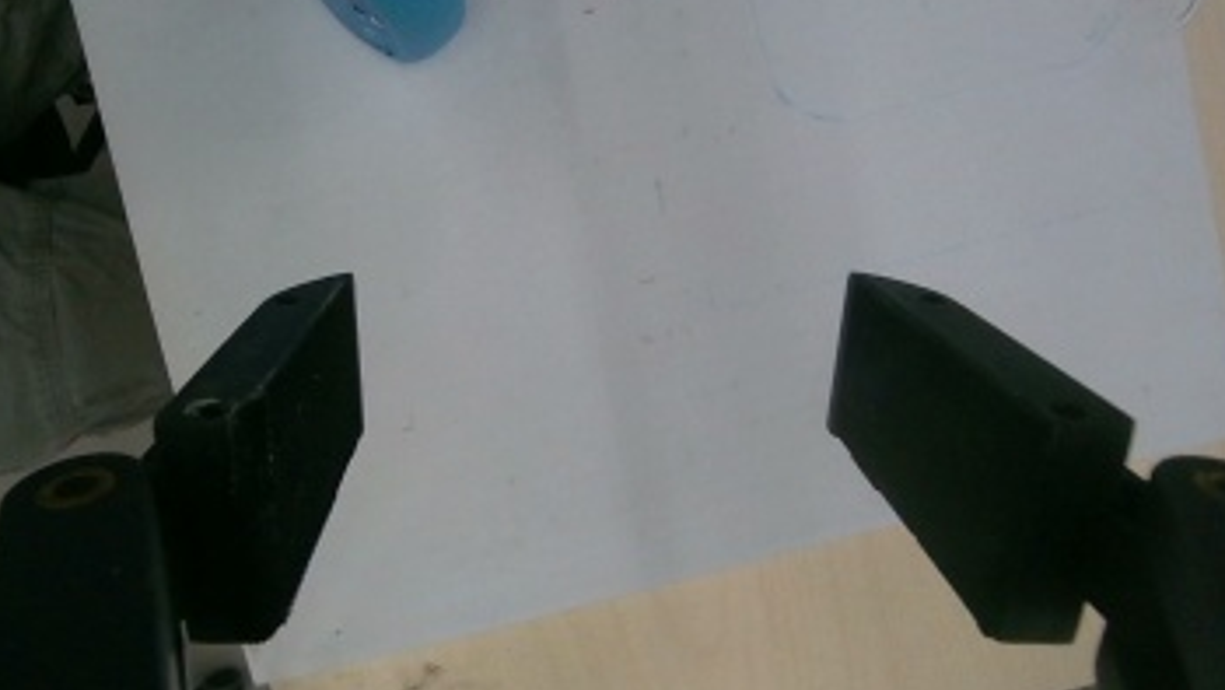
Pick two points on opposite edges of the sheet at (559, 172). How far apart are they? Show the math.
Actual size ~ 49.8 cm
Edge pixels: (147, 276), (1179, 17)
Apparent size = sqrt((1179 - 147)**2 + (276 - 17)**2) = 1064 px
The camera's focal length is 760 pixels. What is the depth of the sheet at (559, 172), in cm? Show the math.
Distance = focal length * actual size / apparent size = 760 * 49.8 / 1064 = 35.6 cm
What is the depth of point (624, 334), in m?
0.353
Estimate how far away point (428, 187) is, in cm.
34.5
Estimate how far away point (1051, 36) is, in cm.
35.7
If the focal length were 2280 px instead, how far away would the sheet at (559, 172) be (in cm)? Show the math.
Distance = focal length * actual size / apparent size = 2280 * 49.8 / 1064 = 106.7 cm
